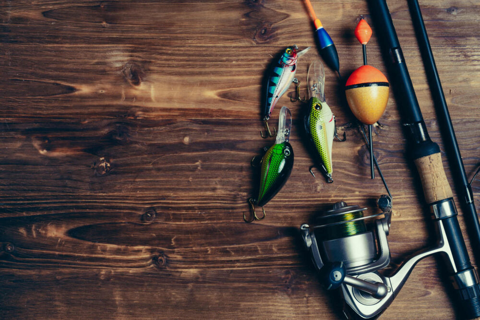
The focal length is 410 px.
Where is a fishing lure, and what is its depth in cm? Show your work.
Location: (320, 120)
Endpoints: (314, 61), (329, 183)
Span in pixels = sqrt((329 - 314)**2 + (183 - 61)**2) = 123 px
True span ~ 10.9 cm
Depth = focal length * true span / span in pixels = 410 * 10.9 / 123 = 36.3 cm
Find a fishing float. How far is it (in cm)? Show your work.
Location: (366, 89)
Endpoints: (362, 18), (372, 178)
Span in pixels = sqrt((372 - 362)**2 + (178 - 18)**2) = 160 px
True span ~ 13.9 cm
Depth = focal length * true span / span in pixels = 410 * 13.9 / 160 = 35.6 cm
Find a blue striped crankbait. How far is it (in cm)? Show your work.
Location: (280, 81)
Endpoints: (262, 136), (295, 44)
Span in pixels = sqrt((295 - 262)**2 + (136 - 44)**2) = 98 px
True span ~ 8.9 cm
Depth = focal length * true span / span in pixels = 410 * 8.9 / 98 = 37.2 cm
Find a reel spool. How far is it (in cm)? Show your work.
Location: (347, 237)
Endpoints: (325, 211), (381, 264)
Span in pixels = sqrt((381 - 325)**2 + (264 - 211)**2) = 77 px
True span ~ 6.5 cm
Depth = focal length * true span / span in pixels = 410 * 6.5 / 77 = 34.6 cm
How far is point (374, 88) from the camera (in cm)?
35.0
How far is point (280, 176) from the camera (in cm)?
35.1
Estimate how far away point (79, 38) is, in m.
0.39
